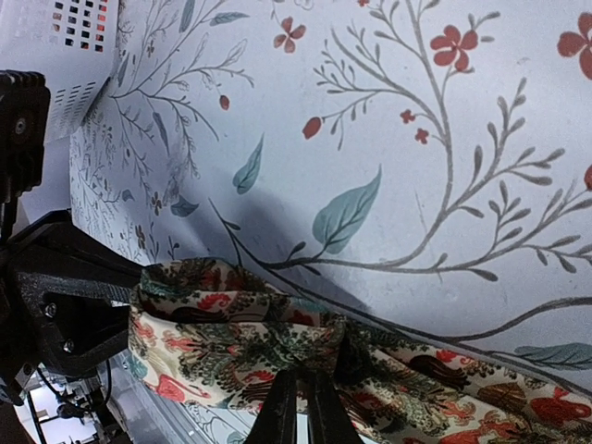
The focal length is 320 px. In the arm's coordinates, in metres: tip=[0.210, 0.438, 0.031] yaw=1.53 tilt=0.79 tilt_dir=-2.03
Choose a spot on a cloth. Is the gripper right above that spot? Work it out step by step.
Cloth: pixel (215, 332)
Where the gripper would land: (302, 381)
Gap right in the image ≈ -0.014 m
Gap up in the image ≈ 0.021 m
Image right, in the arm's axes = (cos(yaw), sin(yaw)) = (cos(1.53), sin(1.53)) = (0.041, 0.999)
Image up, in the arm's axes = (-sin(yaw), cos(yaw)) = (-0.999, 0.041)
Move = gap right × image right + gap up × image up = -0.014 × (0.041, 0.999) + 0.021 × (-0.999, 0.041) = (-0.022, -0.013) m
New position = tip + move = (0.210, 0.438) + (-0.022, -0.013) = (0.188, 0.425) m
Distance to move = √((-0.022)² + (-0.013)²) = 0.026 m
Lined up (within 0.02 m)? 0.026 ≥ 0.02, so no
